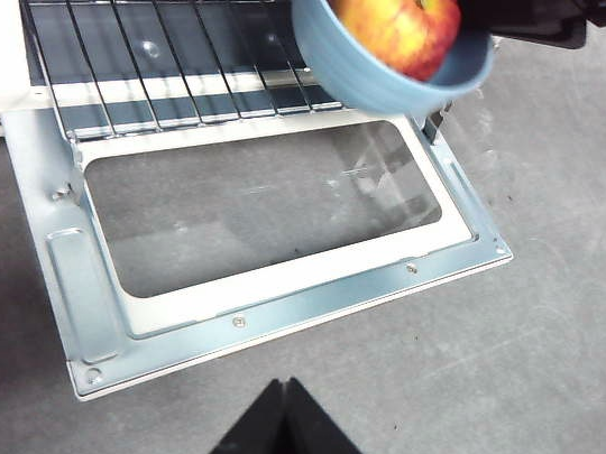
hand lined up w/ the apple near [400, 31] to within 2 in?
No.
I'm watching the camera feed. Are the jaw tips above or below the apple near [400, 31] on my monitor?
Below.
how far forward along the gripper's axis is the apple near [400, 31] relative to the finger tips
About 19.0 cm.
